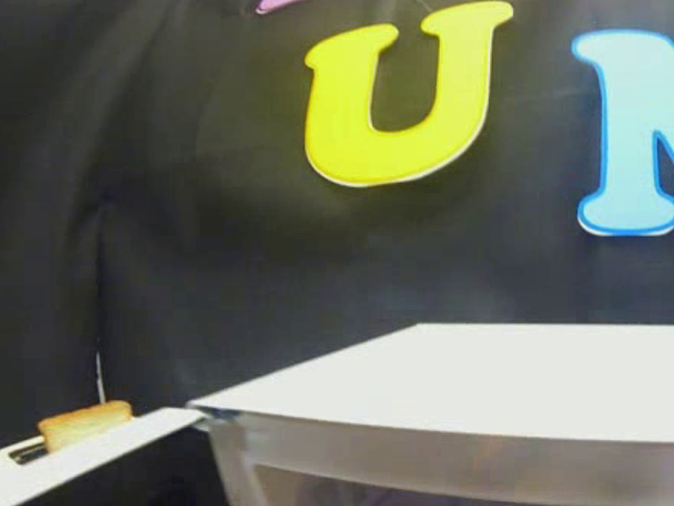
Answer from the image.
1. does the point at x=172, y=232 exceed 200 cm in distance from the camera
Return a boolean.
False
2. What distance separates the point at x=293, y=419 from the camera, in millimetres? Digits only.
149
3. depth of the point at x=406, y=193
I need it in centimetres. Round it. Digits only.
62
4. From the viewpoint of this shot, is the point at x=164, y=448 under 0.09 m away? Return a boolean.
False
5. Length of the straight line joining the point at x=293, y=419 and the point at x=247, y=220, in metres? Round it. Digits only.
0.61
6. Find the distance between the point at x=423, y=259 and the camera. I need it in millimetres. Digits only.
595
